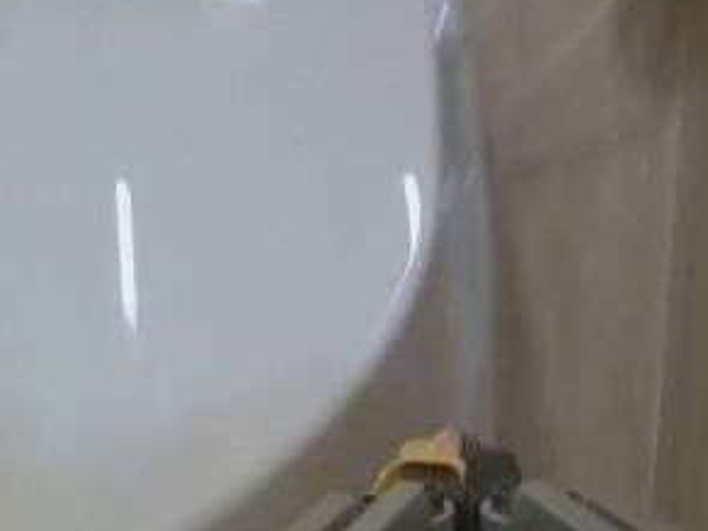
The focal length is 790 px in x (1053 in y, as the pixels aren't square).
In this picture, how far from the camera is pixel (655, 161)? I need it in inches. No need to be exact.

33 in.

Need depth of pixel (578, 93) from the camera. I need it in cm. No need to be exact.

82 cm.

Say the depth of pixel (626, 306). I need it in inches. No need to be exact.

35 in.

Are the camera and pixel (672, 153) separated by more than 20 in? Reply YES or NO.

YES.

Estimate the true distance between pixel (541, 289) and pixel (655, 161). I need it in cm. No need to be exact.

17 cm.

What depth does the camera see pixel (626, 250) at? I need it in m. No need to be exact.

0.86 m.

